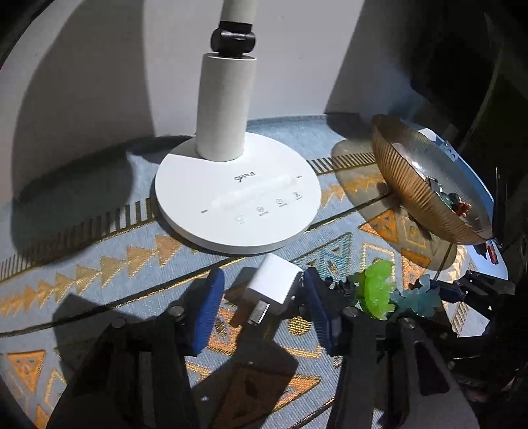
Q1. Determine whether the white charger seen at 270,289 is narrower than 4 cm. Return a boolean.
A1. True

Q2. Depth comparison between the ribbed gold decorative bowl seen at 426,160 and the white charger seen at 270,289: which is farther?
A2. It's the ribbed gold decorative bowl.

